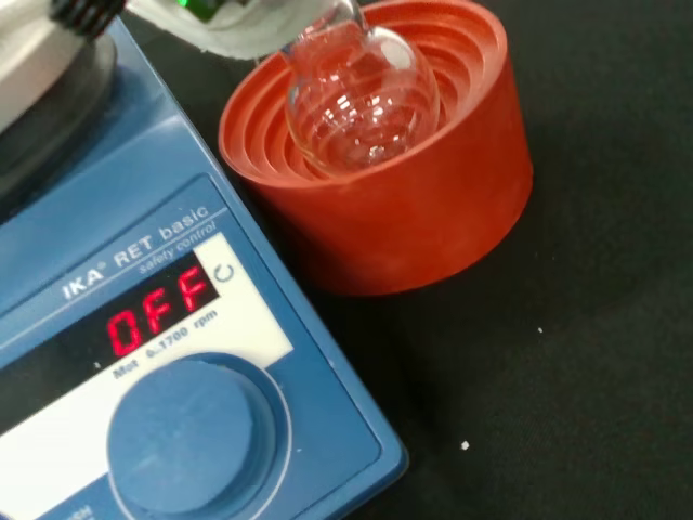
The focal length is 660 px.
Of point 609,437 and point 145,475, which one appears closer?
point 145,475

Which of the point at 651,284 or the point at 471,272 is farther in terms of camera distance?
the point at 471,272

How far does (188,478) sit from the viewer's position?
5.16 inches

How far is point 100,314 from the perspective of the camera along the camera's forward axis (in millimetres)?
167

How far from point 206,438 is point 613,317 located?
0.110m

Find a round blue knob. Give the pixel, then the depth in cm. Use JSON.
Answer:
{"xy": [190, 449], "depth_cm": 13.4}

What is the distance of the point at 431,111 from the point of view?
0.672 ft

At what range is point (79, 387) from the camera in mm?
158

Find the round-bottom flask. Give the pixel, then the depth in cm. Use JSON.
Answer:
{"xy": [360, 98], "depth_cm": 20.0}

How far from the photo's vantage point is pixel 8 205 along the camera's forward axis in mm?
198

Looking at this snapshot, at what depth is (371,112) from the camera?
200 mm

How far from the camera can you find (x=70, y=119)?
0.210m

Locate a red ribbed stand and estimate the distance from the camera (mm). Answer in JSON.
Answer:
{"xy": [433, 207], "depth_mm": 186}

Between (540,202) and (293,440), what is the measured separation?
11.7cm

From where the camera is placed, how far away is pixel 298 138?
21.0 centimetres

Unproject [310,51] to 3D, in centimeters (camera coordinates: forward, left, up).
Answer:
(19.5, 1.2, 6.2)

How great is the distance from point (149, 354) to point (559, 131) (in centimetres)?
15.7

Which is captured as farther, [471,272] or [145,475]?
[471,272]

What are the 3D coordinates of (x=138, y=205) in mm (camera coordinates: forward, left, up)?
(180, 57, 15)

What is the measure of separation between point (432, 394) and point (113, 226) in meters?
0.097
